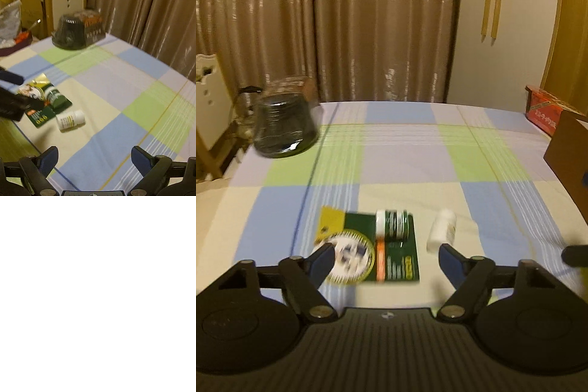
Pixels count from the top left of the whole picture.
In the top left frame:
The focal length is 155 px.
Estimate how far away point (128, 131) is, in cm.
27.6
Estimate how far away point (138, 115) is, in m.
0.304
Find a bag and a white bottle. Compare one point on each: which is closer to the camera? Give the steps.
Bag: at (6, 24), depth ≈ 81.8 cm
White bottle: at (71, 121), depth ≈ 25.3 cm
Compare the depths: 25.3 < 81.8
Closer: white bottle
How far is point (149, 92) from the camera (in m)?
0.351
